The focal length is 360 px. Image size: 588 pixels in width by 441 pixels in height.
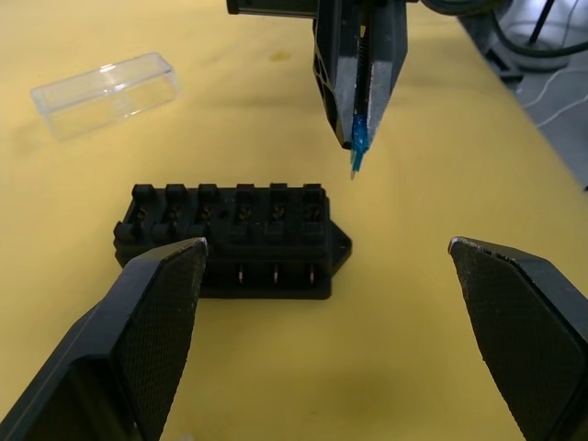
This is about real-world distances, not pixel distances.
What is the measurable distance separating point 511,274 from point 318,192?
85 millimetres

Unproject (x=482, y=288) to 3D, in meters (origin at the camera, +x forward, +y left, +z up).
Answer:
(0.086, -0.048, -0.018)

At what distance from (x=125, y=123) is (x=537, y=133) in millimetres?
268

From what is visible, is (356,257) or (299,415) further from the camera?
(356,257)

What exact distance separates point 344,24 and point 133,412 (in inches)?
5.14

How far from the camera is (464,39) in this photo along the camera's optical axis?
0.31 metres

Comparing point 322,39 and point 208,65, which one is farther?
point 208,65

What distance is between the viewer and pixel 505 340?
0.249 feet

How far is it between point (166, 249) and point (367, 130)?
7.7 centimetres

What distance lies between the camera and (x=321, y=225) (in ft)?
0.46

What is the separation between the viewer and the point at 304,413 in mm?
114

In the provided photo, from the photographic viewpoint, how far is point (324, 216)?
0.477 feet

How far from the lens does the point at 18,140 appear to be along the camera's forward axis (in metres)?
0.23

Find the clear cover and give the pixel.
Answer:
(106, 93)

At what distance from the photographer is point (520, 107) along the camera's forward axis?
0.24 m

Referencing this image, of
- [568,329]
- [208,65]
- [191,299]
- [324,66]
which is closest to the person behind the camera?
[568,329]

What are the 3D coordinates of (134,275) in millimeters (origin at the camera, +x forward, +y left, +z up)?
(71, 31, -12)

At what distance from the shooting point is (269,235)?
0.14 meters
